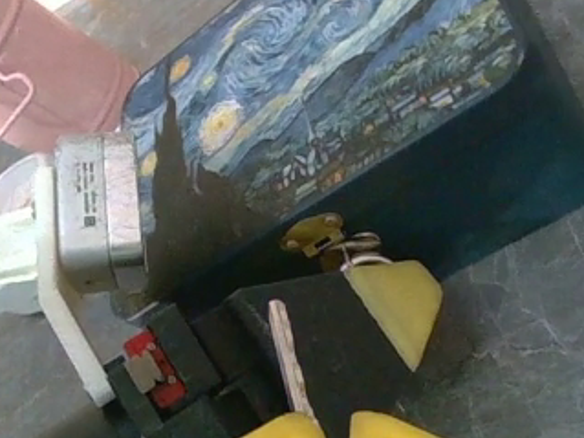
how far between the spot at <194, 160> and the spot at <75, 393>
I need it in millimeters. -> 189 mm
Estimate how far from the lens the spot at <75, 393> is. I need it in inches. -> 15.7 in
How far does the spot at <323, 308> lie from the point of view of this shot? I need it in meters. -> 0.206 m
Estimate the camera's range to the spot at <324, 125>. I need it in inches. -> 9.0 in
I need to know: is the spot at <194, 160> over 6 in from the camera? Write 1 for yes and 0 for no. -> 1
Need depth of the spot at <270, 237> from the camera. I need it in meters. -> 0.228 m
